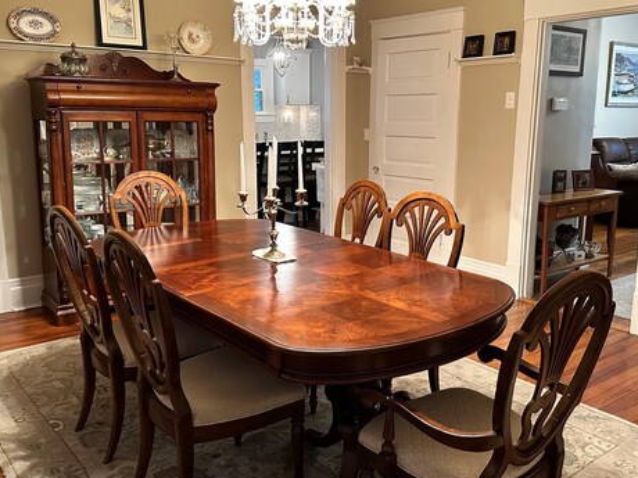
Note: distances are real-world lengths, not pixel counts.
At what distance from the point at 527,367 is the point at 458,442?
42 centimetres

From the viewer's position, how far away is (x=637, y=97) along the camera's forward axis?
8.03 meters

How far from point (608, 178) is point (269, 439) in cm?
627

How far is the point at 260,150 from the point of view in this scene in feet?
23.4

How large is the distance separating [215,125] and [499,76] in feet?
7.12

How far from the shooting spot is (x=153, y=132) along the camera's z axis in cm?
408

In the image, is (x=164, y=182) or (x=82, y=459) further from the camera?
(x=164, y=182)

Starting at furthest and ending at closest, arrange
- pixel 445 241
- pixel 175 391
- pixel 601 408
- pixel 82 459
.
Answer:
pixel 445 241
pixel 601 408
pixel 82 459
pixel 175 391

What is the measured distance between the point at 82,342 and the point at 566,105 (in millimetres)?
4204

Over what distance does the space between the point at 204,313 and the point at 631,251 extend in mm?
5405

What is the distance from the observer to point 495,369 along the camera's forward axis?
10.6 ft

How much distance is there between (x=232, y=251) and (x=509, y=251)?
2.52 meters

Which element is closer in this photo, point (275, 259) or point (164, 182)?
point (275, 259)

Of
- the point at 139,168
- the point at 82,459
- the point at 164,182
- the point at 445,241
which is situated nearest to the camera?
the point at 82,459

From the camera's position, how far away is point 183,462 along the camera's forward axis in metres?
1.89

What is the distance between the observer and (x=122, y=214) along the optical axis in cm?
407

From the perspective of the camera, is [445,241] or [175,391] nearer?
[175,391]

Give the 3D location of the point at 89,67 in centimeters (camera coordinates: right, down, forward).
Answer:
(-150, -113, 397)

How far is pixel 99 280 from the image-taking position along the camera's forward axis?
83.0 inches

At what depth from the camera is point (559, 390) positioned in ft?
5.41

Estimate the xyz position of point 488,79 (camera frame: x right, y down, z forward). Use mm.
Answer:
(1255, -1178, 4426)

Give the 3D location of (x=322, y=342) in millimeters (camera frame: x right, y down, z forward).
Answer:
(10, 279, 1642)

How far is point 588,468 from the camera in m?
2.35
